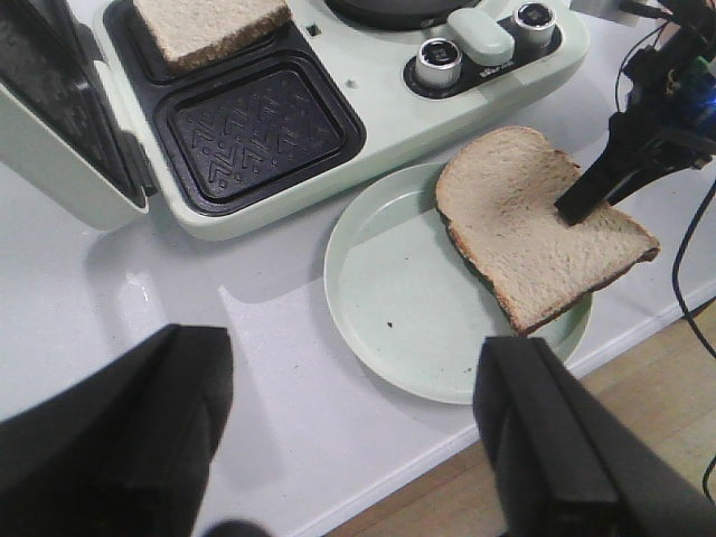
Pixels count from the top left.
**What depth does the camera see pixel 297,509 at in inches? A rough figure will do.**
13

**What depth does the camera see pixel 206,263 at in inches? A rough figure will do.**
16

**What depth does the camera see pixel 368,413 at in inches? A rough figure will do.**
14

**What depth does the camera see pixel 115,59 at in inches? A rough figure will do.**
17

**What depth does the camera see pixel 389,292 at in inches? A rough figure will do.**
16

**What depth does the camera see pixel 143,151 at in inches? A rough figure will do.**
15

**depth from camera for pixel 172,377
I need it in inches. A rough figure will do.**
4

